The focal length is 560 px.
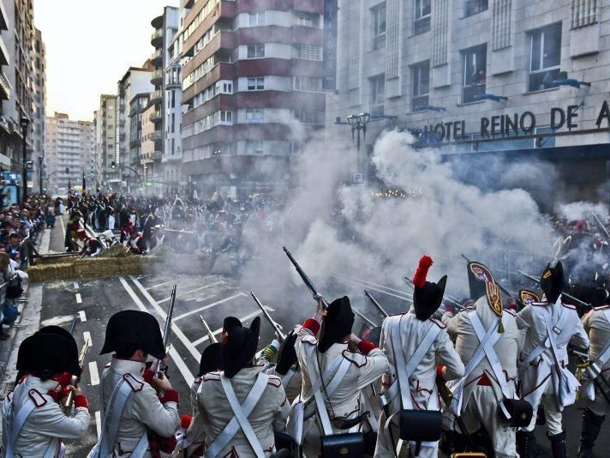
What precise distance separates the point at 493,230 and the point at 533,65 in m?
7.46

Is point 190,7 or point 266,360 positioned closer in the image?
point 266,360

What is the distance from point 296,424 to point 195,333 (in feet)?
21.1

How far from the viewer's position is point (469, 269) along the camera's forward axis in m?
5.21

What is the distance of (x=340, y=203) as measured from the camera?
17247 millimetres

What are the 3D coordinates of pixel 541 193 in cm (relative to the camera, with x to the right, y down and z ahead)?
(736, -111, 1747)

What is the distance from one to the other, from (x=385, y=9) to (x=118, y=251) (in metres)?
14.5

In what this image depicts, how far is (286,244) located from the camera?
16342mm

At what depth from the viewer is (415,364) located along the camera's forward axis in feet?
14.1

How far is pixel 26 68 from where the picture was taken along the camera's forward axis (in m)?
68.8

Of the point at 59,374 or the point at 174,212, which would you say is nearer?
the point at 59,374

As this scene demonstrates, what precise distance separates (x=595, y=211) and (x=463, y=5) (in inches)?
347

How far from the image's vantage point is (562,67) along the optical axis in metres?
16.2

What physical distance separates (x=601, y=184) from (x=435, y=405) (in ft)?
45.8

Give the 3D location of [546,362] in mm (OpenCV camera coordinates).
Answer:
(2215, 1224, 5145)

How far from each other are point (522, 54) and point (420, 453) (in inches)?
639

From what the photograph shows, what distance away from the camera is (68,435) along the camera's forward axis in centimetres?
348

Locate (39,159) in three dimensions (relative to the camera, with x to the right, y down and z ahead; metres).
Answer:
(-36.92, -9.73, 79.43)

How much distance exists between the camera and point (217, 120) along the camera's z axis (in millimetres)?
45492

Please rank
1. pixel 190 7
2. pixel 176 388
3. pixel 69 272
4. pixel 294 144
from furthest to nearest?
pixel 190 7
pixel 294 144
pixel 69 272
pixel 176 388

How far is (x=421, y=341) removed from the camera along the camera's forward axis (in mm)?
4304

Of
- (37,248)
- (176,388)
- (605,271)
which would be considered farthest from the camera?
(37,248)

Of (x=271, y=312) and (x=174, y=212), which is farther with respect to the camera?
(x=174, y=212)
